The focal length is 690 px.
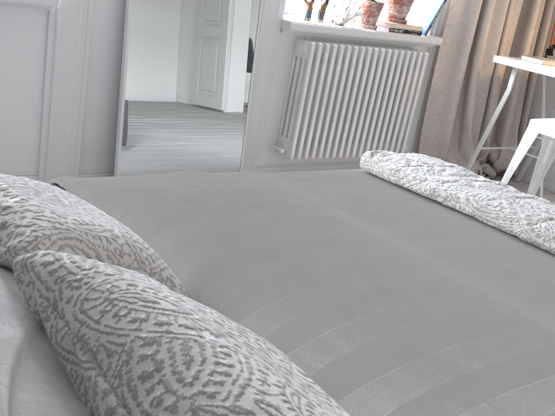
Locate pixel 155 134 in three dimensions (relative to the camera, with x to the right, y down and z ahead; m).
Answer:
(-0.55, -0.33, 3.07)

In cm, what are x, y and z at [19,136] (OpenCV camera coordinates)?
(-107, -30, 282)

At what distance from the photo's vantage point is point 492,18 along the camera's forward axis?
407 centimetres

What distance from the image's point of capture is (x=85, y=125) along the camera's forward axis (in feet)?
9.75

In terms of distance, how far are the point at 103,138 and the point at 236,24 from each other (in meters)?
0.80

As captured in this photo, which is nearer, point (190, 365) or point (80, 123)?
point (190, 365)

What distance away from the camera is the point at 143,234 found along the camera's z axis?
1.26m

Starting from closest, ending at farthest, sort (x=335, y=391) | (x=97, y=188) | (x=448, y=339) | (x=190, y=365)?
(x=190, y=365) < (x=335, y=391) < (x=448, y=339) < (x=97, y=188)

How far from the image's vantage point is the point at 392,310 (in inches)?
41.5

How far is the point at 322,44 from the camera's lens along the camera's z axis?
3404mm

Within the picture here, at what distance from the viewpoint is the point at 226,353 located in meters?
0.61

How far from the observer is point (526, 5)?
166 inches

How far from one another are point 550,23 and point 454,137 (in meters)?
0.95

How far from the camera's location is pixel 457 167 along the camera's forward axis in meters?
2.07

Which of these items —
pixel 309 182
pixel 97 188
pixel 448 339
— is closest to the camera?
pixel 448 339

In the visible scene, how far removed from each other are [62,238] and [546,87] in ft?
13.7

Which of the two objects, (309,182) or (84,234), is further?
(309,182)

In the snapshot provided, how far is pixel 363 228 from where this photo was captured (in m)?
1.41

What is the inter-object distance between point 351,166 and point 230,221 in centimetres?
277

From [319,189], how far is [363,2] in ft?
6.84

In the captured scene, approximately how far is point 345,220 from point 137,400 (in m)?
0.91

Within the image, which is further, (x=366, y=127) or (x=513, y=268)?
(x=366, y=127)

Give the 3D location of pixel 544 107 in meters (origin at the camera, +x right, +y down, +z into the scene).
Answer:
(1.52, -0.58, 4.08)
